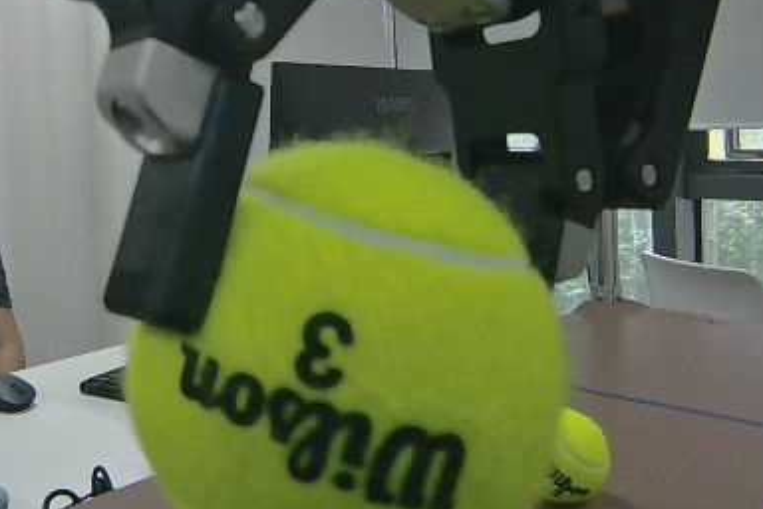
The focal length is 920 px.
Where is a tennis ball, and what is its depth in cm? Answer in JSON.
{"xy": [346, 432], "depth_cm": 12.7}
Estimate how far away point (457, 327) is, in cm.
13.2
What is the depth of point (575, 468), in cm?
65.1
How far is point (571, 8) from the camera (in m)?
0.17
